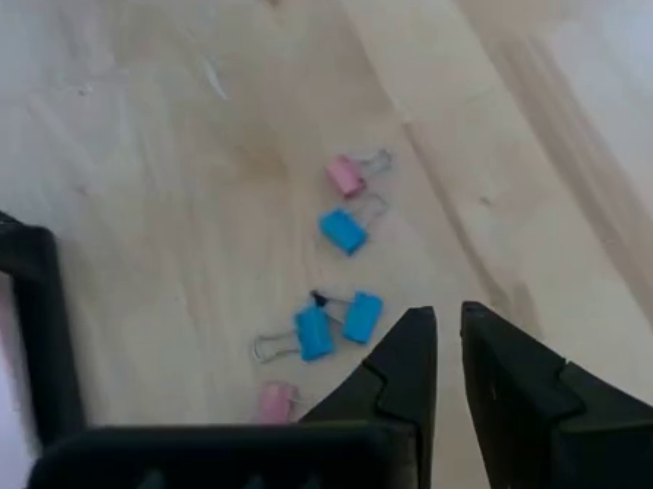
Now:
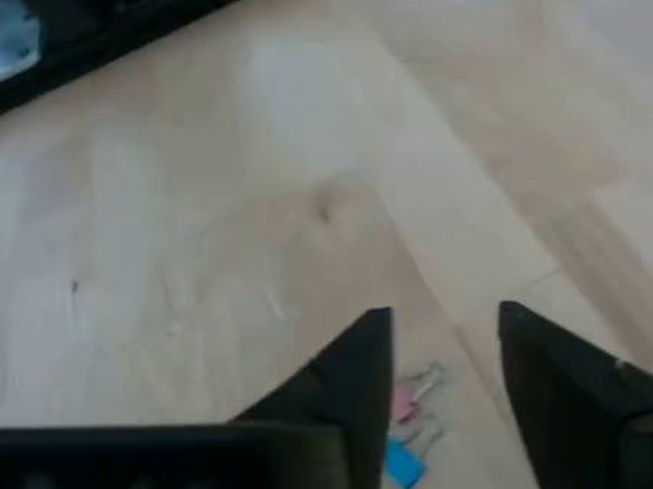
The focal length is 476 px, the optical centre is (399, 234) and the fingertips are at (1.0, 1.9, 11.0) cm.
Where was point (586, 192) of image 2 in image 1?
[536, 26]
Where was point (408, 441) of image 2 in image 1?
[354, 212]
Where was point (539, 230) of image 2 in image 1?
[489, 50]
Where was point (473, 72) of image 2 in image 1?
out of view
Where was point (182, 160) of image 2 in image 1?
out of view
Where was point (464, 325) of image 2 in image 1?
[412, 123]
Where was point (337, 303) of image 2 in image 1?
[284, 91]
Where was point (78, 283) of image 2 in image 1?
out of view
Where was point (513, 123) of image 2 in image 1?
out of view
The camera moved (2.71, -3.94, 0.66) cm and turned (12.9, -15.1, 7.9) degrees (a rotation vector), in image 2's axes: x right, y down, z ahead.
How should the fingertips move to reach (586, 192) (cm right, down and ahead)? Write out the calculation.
In image 1: (536, 26)
Lens distortion: small
Without the rotation = (536, 26) rotated by (-12.9, 15.1, -7.9) degrees = (644, 104)
Parallax in y = 104 - 192 = -88 px
Pixels from centre = 104 - 234 = -130 px
Depth = (focal length * move down - pixels from centre * move ahead) / parallax = (476 * (-3.94) - (-130) * 0.66) / (-88) = (-1875.44 - (-85.8)) / (-88) = -1789.64 / (-88) = 20.3 cm
Right of the camera = (x - centre x) * depth / focal length = (586 - 399) * 20.3 / 476 = 8.0 cm
Down from the camera = (y - centre y) * depth / focal length = (192 - 234) * 20.3 / 476 = -1.8 cm
Offset = (right, down, depth) - fingertips = (8.0, -1.8, 20.3) - (1.0, 1.9, 11.0) = (7.0, -3.7, 9.3) cm
Would closing now pinch that exact spot? no
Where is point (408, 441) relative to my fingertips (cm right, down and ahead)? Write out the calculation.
In image 1: (354, 212)
Lens distortion: small
Without the rotation = (354, 212) rotated by (-12.9, 15.1, -7.9) degrees = (486, 318)
Parallax in y = 318 - 441 = -123 px
Pixels from centre = 318 - 234 = 84 px
Depth = (focal length * move down - pixels from centre * move ahead) / parallax = (476 * (-3.94) - 84 * 0.66) / (-123) = (-1875.44 - 55.44) / (-123) = -1930.88 / (-123) = 15.7 cm
Right of the camera = (x - centre x) * depth / focal length = (408 - 399) * 15.7 / 476 = 0.3 cm
Down from the camera = (y - centre y) * depth / focal length = (441 - 234) * 15.7 / 476 = 6.8 cm
Offset = (right, down, depth) - fingertips = (0.3, 6.8, 15.7) - (1.0, 1.9, 11.0) = (-0.7, 4.9, 4.7) cm
Would closing now pinch that exact spot? no
